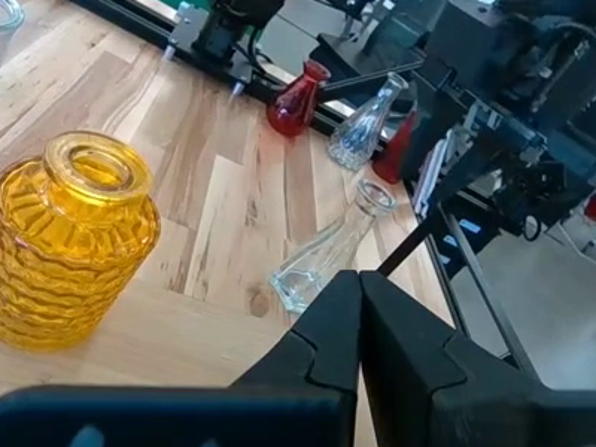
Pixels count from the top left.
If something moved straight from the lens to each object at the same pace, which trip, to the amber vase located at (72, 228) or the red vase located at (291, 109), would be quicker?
the amber vase
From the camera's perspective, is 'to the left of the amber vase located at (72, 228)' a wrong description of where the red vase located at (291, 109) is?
yes
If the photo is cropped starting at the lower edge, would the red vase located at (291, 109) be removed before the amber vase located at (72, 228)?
no
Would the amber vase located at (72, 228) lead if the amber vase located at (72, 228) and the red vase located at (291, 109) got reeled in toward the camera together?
yes
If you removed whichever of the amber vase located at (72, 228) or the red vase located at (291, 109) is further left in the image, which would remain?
the red vase
